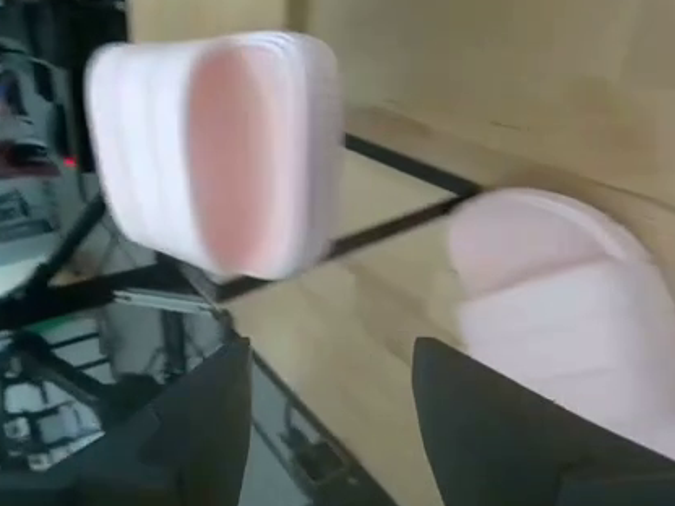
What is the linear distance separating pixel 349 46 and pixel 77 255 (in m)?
0.528

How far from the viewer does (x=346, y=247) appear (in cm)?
25.9

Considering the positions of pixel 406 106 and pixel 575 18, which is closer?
pixel 575 18

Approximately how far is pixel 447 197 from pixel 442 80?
73 millimetres

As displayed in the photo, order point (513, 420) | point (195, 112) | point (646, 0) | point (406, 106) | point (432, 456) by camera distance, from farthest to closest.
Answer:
1. point (406, 106)
2. point (646, 0)
3. point (195, 112)
4. point (432, 456)
5. point (513, 420)

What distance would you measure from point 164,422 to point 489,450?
46 millimetres

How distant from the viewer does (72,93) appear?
94.3 cm

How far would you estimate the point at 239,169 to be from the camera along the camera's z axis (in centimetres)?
20.1

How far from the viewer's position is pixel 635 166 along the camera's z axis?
260 mm

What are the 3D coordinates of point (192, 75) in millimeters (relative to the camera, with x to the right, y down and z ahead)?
(-52, -63, 185)

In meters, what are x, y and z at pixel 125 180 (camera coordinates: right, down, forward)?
(-0.093, -0.032, 0.224)

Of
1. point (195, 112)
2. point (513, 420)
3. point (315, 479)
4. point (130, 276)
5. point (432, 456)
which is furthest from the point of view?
point (130, 276)

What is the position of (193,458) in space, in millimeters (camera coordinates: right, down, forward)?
(-17, 24, 59)

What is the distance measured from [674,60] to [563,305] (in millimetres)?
115

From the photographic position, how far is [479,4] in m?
0.304

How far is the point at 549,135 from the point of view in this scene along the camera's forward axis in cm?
29.0

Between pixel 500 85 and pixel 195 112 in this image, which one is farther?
pixel 500 85

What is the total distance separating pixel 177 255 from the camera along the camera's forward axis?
0.231 meters

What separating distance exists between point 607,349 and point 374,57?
0.245 m

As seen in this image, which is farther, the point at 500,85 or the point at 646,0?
the point at 500,85

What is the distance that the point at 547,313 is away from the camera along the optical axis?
263 mm

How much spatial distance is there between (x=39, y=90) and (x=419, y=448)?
1014 mm

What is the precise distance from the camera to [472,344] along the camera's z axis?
11.70 inches
